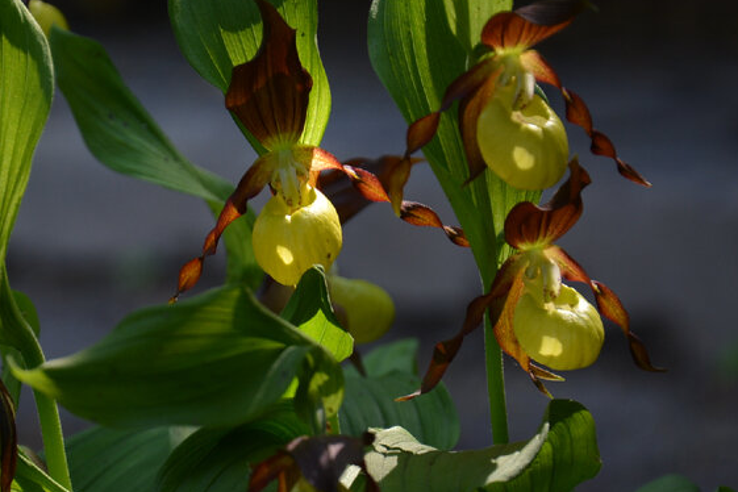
The camera depth at the dark green leaf at (445, 32) is 64.1 cm.
Straight-line distance, the green plant stem at (44, 400) to the dark green leaf at (445, 32): 18.3 cm.
